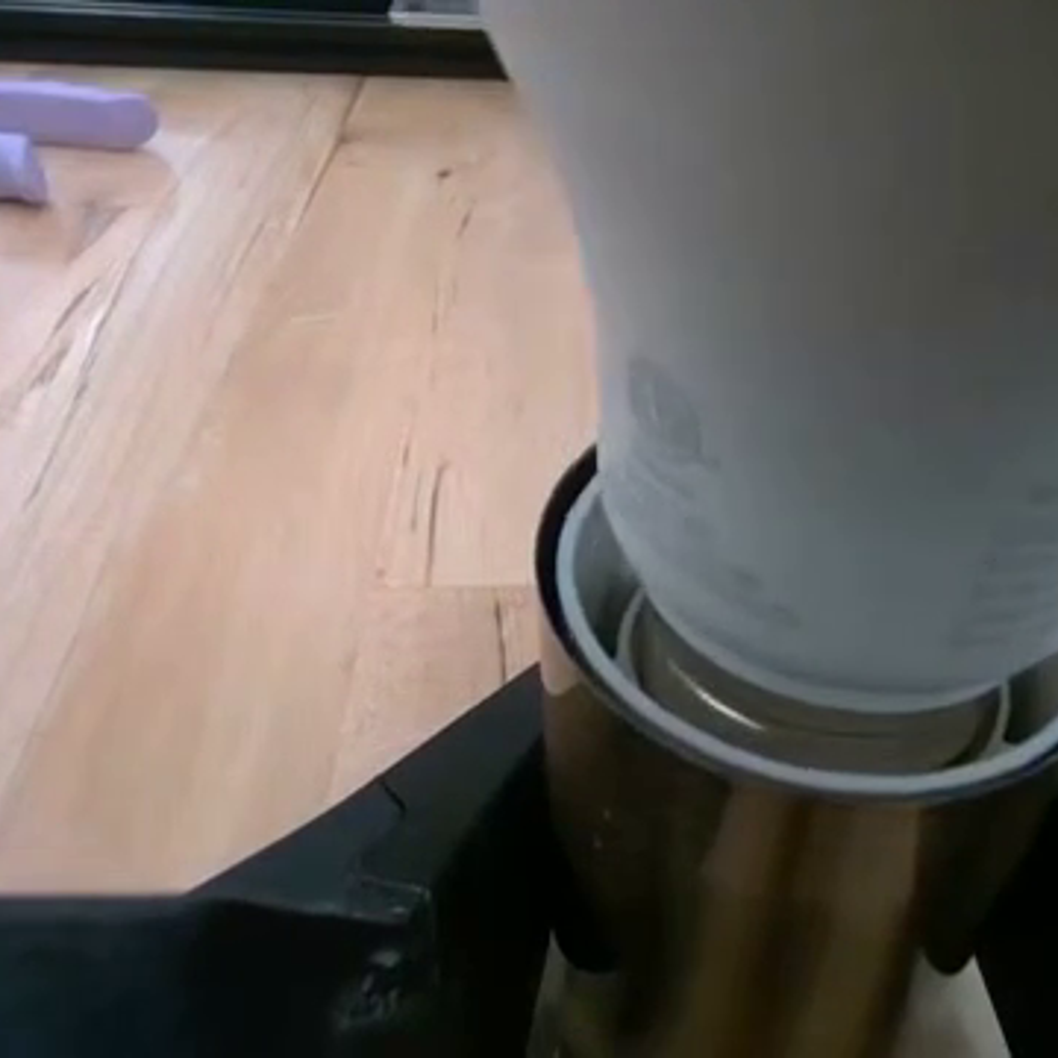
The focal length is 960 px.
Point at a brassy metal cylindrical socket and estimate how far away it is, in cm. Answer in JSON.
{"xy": [794, 836], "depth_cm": 6.5}
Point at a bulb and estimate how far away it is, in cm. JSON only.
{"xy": [977, 224], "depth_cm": 4.1}
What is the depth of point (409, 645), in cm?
16.2
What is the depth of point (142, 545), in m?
0.176
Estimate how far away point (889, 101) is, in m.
0.038
